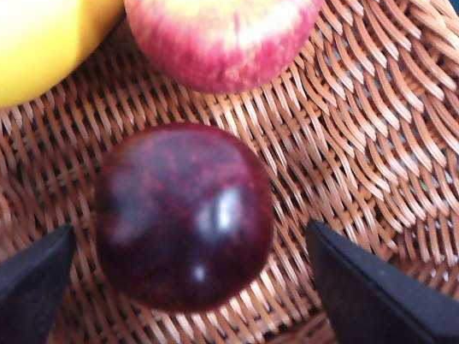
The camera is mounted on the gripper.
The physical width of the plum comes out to 5.1 cm.
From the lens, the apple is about 11.5 cm away.
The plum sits 9.9 cm from the camera.
